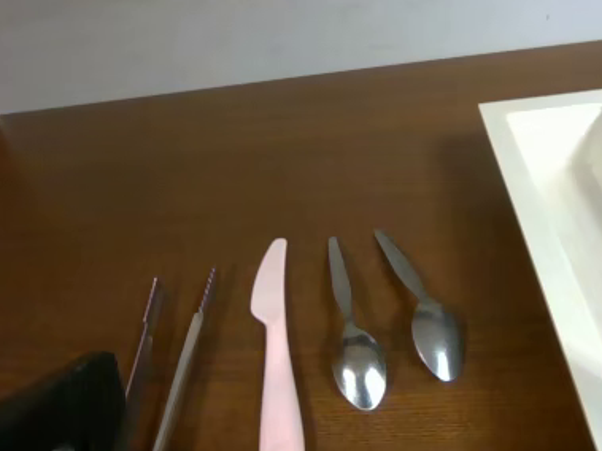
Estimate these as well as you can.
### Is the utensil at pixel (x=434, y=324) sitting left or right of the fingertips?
right

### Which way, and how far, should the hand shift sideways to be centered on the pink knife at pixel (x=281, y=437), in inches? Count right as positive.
-1.7

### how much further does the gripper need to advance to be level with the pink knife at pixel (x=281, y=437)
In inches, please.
4.0

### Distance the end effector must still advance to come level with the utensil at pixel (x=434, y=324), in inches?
6.0

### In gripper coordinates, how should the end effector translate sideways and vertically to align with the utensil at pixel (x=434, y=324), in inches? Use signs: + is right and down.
1.4, 4.6

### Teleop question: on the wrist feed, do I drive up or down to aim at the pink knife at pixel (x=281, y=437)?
down

